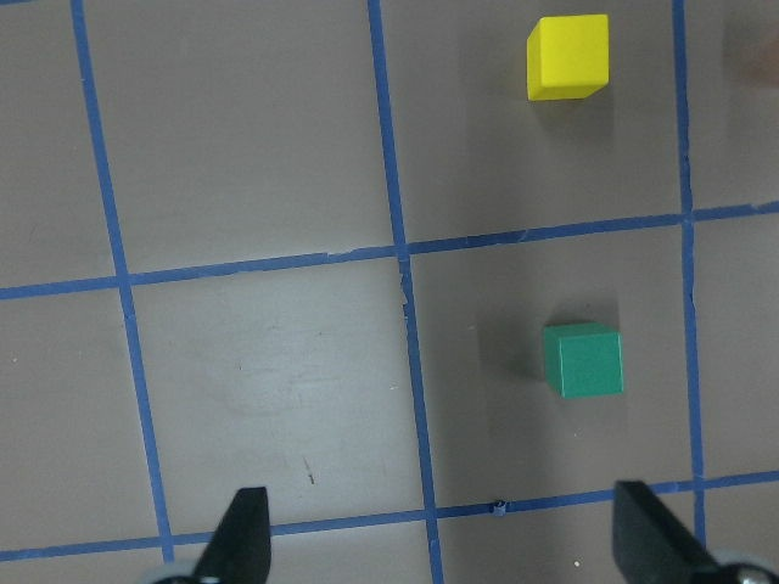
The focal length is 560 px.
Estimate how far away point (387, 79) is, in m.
0.461
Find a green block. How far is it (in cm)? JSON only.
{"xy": [582, 353], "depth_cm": 43.9}
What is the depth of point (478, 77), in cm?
46.0
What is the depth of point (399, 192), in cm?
47.2
